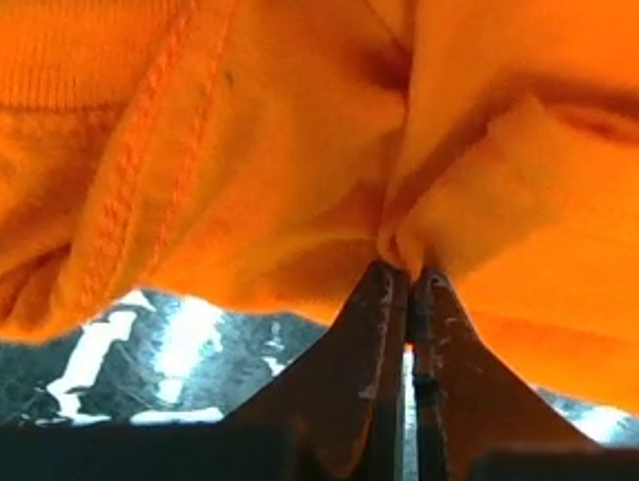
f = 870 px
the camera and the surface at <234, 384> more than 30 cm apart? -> no
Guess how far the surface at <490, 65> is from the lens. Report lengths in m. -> It's 0.12 m away.
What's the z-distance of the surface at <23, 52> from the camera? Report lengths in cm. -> Roughly 11 cm from the viewpoint.
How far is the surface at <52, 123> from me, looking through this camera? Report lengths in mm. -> About 114 mm.
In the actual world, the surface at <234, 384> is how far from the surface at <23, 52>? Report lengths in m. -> Roughly 0.09 m in a straight line.
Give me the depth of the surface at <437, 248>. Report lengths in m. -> Close to 0.14 m.
